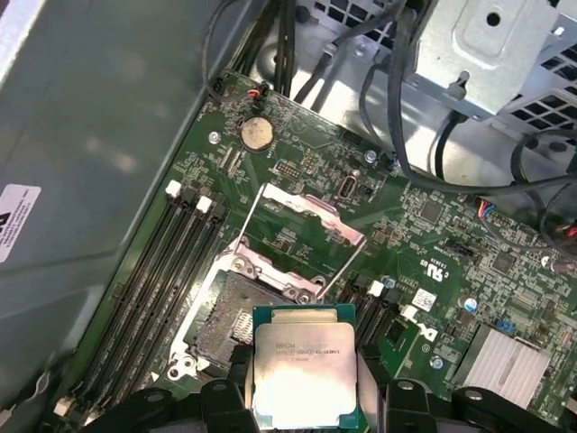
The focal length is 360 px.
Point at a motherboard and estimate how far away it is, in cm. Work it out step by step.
Position in the image: (277, 207)
Edges: (122, 260), (554, 255)
Size in the image = sqrt((554 - 122)^2 + (260 - 255)^2) = 432 px
True size ≈ 28.1 cm
Distance from the camera = focal length * true size / size in the image = 360 * 28.1 / 432 = 23.4 cm
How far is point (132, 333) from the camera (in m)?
0.226
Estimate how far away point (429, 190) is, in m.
0.232
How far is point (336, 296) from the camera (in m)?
0.230
